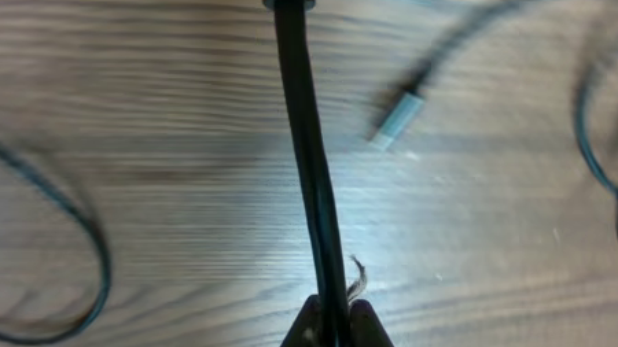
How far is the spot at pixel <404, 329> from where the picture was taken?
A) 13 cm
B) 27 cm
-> B) 27 cm
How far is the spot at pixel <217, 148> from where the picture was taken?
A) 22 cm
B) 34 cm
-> A) 22 cm
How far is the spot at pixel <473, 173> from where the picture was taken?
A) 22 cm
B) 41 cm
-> A) 22 cm
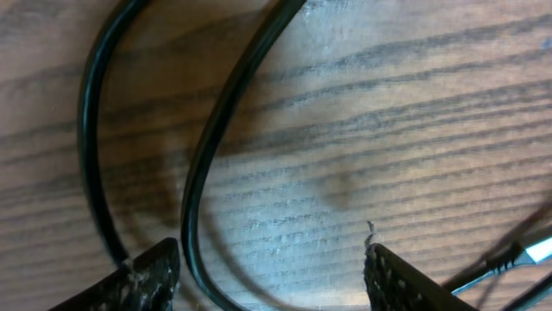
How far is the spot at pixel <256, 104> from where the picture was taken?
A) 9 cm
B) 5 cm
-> A) 9 cm
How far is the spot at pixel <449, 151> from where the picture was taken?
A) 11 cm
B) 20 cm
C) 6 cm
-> A) 11 cm
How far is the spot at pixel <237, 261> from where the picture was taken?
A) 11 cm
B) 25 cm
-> A) 11 cm
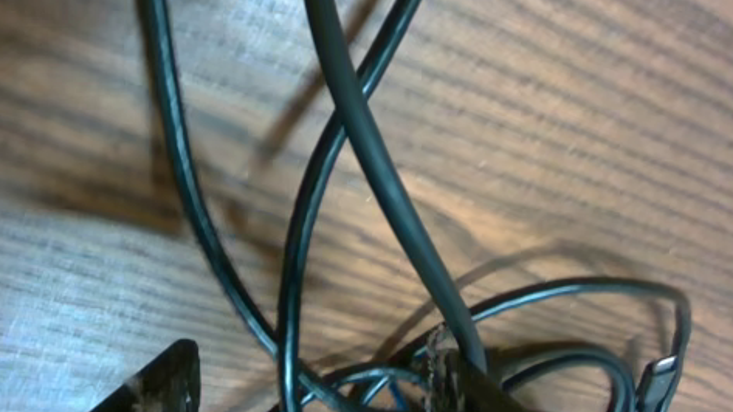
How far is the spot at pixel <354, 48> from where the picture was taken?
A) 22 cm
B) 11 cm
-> B) 11 cm
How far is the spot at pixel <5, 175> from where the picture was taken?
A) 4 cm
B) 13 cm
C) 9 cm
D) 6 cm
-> C) 9 cm
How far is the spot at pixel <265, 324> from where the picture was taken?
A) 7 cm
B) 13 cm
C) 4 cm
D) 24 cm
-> B) 13 cm
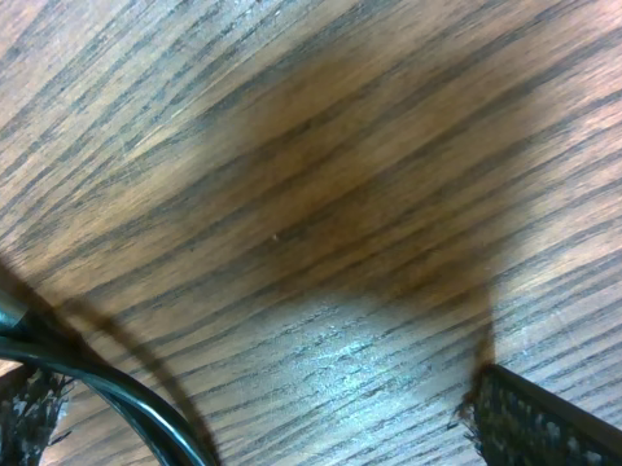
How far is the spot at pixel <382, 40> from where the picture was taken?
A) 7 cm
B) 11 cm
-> A) 7 cm
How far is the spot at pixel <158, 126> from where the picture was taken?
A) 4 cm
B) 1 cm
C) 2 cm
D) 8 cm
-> D) 8 cm
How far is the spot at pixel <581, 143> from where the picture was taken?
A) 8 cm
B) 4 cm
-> A) 8 cm
